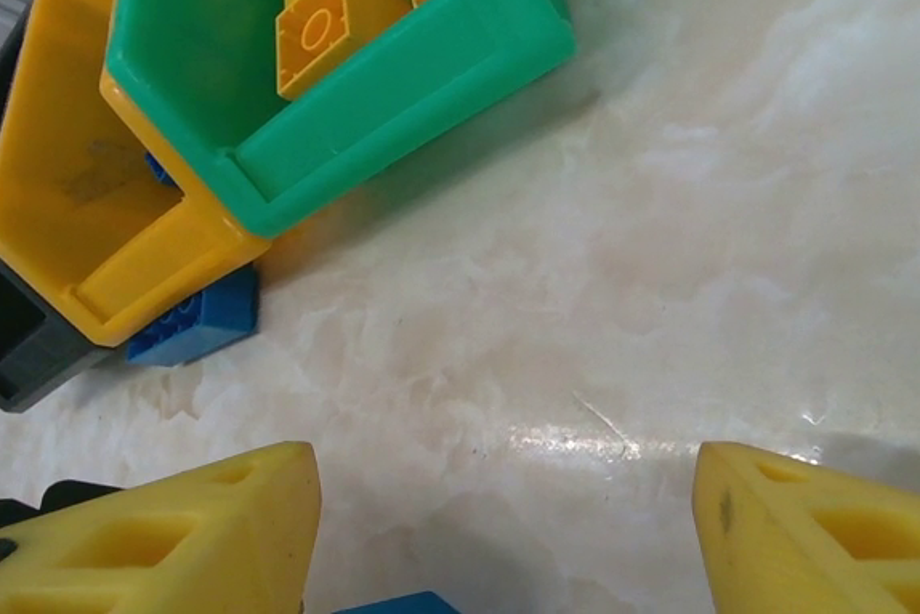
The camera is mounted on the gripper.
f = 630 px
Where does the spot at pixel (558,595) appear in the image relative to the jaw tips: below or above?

below

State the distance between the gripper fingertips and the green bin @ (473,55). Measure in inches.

3.8

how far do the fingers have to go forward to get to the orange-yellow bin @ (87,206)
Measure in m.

0.184

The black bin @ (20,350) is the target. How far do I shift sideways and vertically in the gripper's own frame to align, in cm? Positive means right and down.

-23.2, 10.7

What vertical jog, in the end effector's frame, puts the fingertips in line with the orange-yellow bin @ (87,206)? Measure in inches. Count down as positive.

1.4

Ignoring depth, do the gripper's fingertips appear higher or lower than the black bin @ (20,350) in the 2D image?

lower

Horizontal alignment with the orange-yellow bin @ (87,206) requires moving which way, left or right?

left

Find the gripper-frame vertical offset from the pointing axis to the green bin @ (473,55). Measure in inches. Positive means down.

-1.8

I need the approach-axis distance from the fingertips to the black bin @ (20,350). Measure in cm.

17.8

